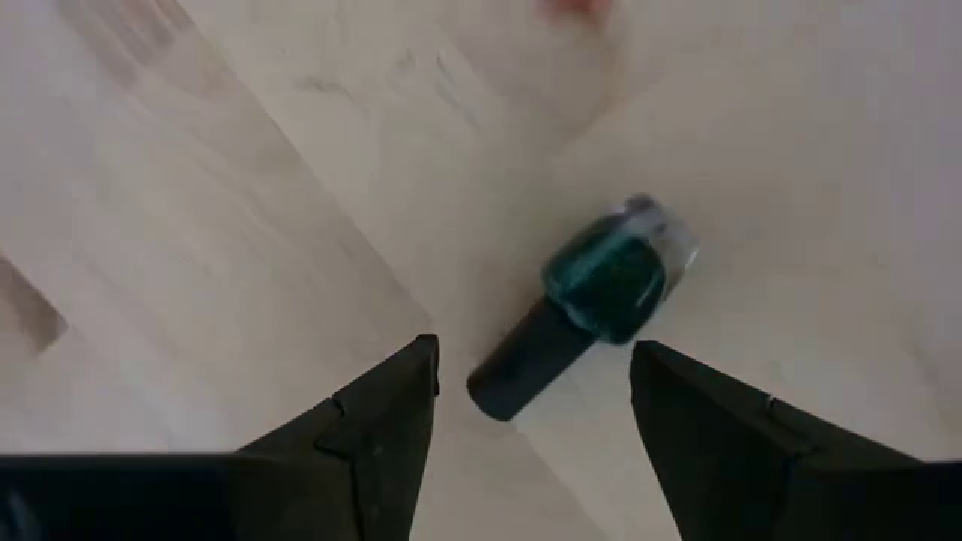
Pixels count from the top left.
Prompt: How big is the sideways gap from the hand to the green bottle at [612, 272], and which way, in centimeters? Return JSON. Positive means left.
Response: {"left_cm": -1.8}

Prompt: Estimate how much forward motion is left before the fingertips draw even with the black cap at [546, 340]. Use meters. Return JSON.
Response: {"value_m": 0.005}

